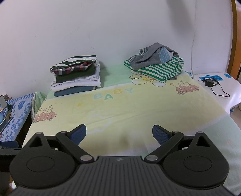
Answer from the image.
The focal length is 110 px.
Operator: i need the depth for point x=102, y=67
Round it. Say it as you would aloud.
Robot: Seventy centimetres.
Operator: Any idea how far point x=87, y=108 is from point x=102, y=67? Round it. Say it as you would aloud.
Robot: Thirty-seven centimetres.
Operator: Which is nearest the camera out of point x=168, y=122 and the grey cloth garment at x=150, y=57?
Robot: Point x=168, y=122.
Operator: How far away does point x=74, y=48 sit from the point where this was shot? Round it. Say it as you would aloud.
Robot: Fifty-nine centimetres.
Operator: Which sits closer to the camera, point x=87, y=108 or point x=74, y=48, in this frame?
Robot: Point x=87, y=108.
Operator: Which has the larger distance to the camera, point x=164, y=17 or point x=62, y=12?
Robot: Point x=164, y=17.
